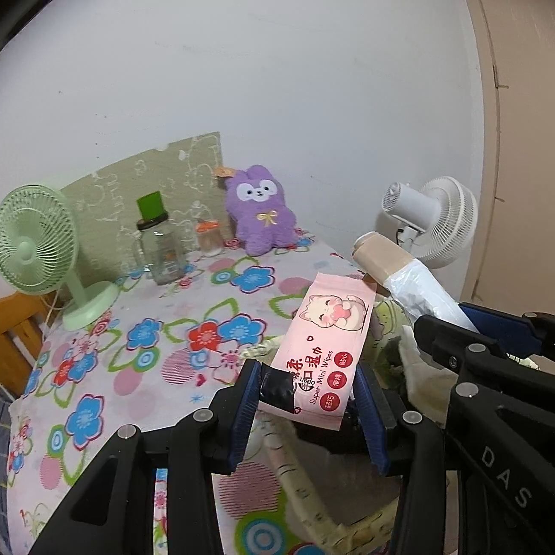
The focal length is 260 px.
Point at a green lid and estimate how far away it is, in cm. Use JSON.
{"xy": [150, 206], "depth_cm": 41.9}
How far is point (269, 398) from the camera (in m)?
0.111
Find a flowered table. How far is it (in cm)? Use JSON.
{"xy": [140, 341], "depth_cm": 35.9}
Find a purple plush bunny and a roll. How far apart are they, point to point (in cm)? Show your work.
Purple plush bunny: at (259, 213), depth ≈ 52.9 cm
Roll: at (404, 275), depth ≈ 13.8 cm
Offset in the image plane ≈ 22.6 cm
Depth offset = 52.9 − 13.8 = 39.1 cm
Straight-line distance = √(offset in the image plane² + depth offset²) = √(22.6² + 39.1²) = 45.2 cm
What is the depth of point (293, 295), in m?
0.419
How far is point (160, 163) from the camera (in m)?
0.485
